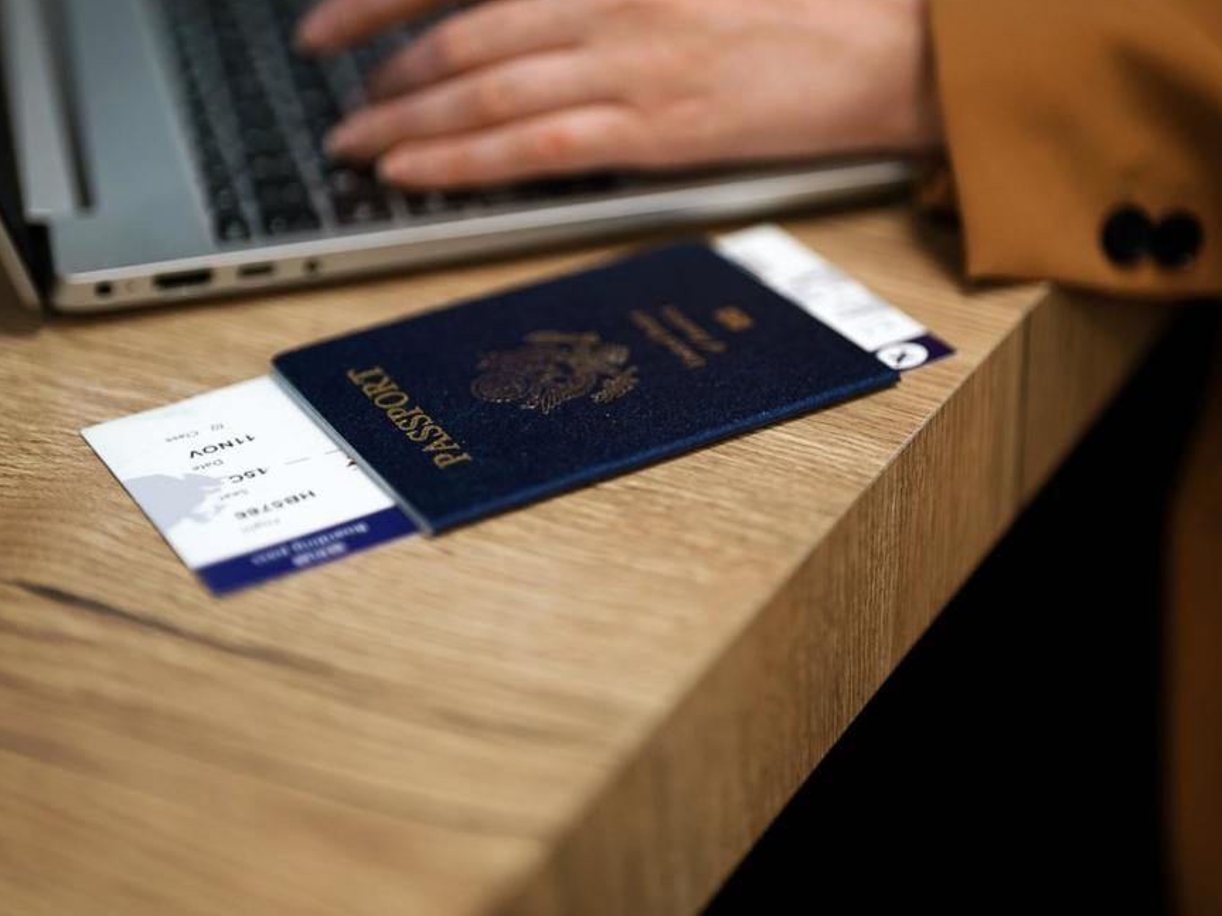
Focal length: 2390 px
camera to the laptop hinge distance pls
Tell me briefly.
Maybe 25.9 inches.
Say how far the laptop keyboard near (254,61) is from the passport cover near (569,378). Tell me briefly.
Roughly 7.1 inches in a straight line.
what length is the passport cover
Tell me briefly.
It's about 4.9 inches long.
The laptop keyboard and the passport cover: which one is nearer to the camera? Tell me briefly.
Going with the passport cover.
